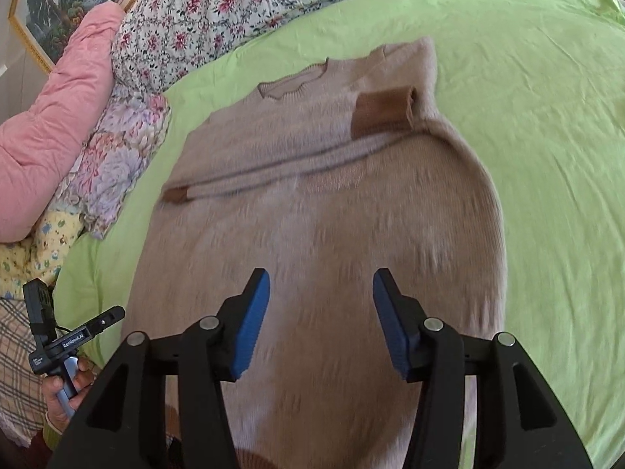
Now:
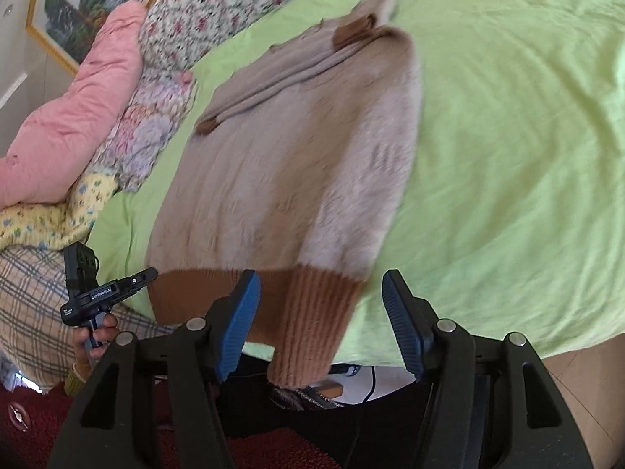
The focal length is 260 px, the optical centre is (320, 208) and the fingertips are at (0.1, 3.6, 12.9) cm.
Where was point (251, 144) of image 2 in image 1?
[235, 262]
